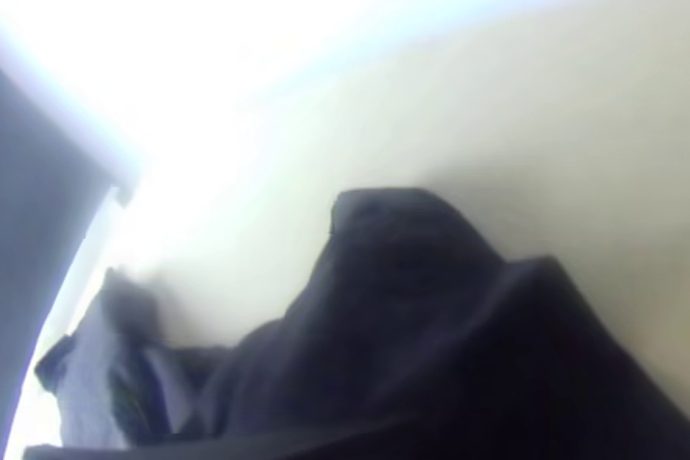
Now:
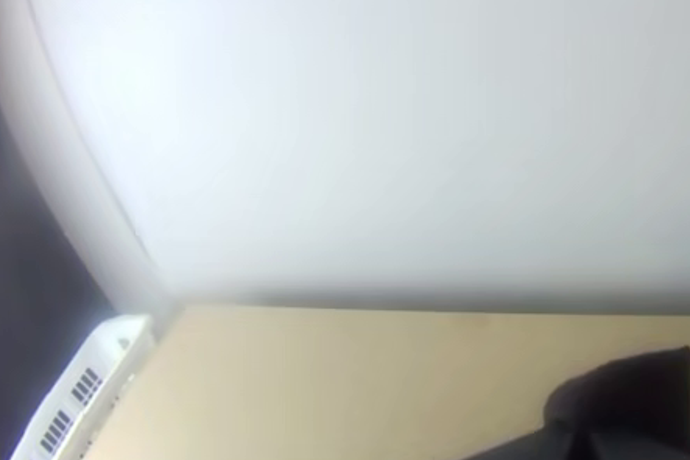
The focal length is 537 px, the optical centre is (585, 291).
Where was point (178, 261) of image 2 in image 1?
[160, 115]
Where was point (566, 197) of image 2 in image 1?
out of view
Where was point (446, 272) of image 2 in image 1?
[422, 15]
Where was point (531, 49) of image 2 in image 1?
out of view
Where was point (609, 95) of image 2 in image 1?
out of view
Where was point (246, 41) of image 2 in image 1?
out of view
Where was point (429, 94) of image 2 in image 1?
out of view
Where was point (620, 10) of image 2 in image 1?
out of view
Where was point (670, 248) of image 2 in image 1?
out of view
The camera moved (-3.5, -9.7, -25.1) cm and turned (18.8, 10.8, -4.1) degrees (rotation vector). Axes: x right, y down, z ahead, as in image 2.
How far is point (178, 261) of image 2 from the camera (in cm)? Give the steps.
Match in image 1: (160, 115)
Lens distortion: too large to triangulate
Estimated depth ≈ 88.4 cm
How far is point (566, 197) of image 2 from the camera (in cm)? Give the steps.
Match in image 1: out of view, so can't triangulate
Estimated depth ≈ 60.0 cm
